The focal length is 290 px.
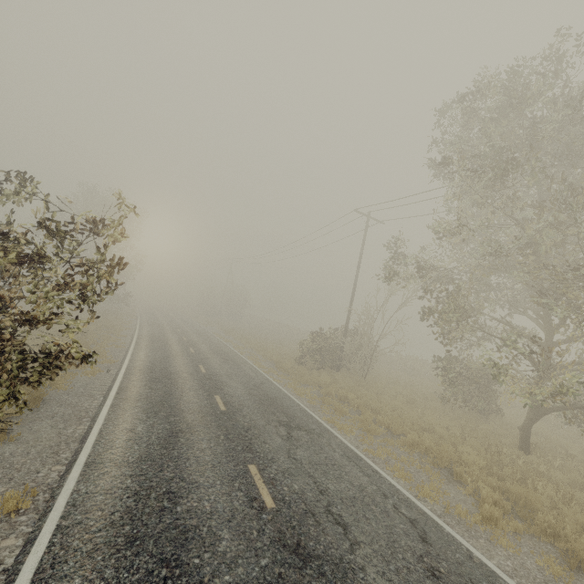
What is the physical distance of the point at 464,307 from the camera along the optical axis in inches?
455

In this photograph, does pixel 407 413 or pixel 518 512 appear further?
pixel 407 413

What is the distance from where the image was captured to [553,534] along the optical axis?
6641mm

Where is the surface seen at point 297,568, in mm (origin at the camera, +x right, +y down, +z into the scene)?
(90, 4224, 4453)

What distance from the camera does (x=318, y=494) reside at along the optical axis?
252 inches

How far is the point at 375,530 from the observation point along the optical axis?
560cm

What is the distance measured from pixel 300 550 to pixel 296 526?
52 centimetres

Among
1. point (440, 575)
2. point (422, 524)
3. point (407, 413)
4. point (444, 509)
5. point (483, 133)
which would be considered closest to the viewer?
point (440, 575)

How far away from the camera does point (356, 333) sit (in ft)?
74.8

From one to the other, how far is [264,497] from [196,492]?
4.45 feet

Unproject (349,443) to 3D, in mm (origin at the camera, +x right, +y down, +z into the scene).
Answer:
(1877, 4970, 9609)

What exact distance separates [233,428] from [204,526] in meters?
3.94

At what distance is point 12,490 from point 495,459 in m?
13.0

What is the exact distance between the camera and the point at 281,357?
74.5 ft

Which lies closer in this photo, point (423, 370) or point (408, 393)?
point (408, 393)

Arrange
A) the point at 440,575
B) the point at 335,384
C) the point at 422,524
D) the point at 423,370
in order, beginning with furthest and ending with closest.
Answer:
the point at 423,370, the point at 335,384, the point at 422,524, the point at 440,575

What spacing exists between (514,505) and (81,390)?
13889 millimetres

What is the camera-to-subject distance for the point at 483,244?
10406mm

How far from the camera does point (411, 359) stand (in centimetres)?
2930

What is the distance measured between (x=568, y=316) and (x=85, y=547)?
41.6ft

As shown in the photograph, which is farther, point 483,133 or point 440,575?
point 483,133

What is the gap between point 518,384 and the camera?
8562mm
